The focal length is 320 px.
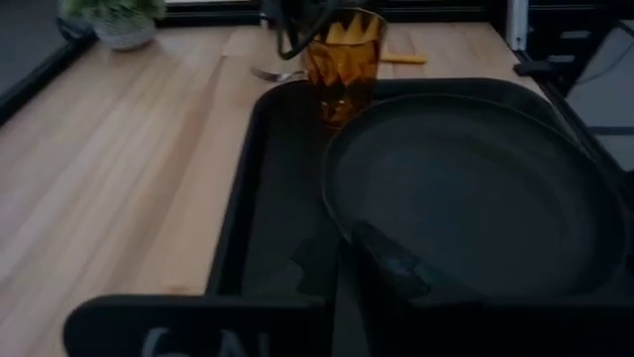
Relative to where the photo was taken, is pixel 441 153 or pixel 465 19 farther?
pixel 465 19

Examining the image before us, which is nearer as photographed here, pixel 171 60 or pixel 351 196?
pixel 351 196

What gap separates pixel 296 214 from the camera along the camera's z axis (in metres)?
0.305

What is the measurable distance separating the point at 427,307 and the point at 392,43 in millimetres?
551

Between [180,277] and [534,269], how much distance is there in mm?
296

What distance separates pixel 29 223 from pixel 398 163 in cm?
37.3

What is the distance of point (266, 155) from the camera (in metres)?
0.361

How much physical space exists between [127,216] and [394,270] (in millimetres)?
314

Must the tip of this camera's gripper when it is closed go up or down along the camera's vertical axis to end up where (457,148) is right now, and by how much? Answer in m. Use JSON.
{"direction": "up", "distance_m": 0.057}

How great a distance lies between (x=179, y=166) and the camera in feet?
1.166

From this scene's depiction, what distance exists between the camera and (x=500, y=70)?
463mm

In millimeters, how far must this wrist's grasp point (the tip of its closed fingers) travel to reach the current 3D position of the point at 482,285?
203

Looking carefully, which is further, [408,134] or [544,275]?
[408,134]

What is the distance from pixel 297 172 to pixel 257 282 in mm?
126

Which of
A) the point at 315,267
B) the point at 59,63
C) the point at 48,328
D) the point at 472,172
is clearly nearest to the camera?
the point at 315,267

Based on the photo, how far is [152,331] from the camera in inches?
1.33

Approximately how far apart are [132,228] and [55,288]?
2.81 inches

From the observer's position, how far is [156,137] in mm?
390

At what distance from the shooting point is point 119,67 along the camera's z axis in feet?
1.671

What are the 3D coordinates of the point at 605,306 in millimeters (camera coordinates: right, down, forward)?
(33, 14, 36)

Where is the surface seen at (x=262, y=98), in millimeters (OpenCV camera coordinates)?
(-72, -105, 402)

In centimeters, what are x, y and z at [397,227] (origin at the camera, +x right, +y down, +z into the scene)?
(7.2, 4.2, 29.7)

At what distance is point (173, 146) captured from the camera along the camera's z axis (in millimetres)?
378

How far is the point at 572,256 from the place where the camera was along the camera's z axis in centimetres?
27.3

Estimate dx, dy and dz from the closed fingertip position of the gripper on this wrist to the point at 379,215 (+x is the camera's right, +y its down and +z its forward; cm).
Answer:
(4.8, 1.3, 19.7)

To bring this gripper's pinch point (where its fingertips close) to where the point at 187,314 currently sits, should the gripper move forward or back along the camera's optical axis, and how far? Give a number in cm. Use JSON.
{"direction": "back", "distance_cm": 7.6}

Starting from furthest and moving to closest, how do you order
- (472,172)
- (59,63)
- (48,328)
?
1. (59,63)
2. (472,172)
3. (48,328)
